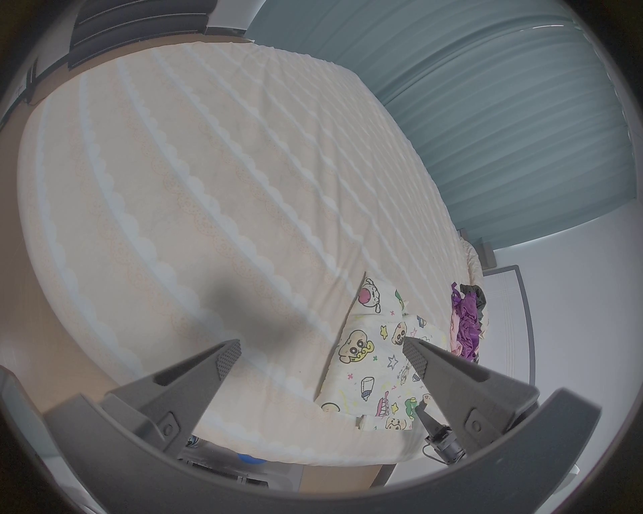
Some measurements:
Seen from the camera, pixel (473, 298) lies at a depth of 60.2 cm.
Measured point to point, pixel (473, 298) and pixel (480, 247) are 127.7 cm apart.
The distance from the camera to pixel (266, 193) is 20.6 cm.
